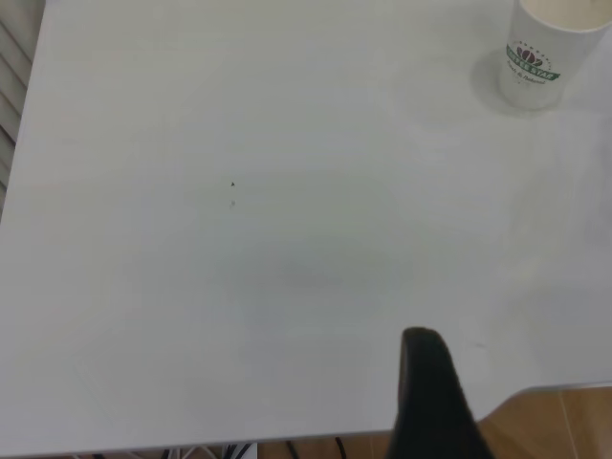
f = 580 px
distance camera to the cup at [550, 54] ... 49.4cm
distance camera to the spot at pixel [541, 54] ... 50.0cm
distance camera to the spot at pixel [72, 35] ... 63.5cm
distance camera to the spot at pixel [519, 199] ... 53.8cm
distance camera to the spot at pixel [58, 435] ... 46.1cm
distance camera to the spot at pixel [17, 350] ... 49.0cm
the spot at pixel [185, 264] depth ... 51.9cm
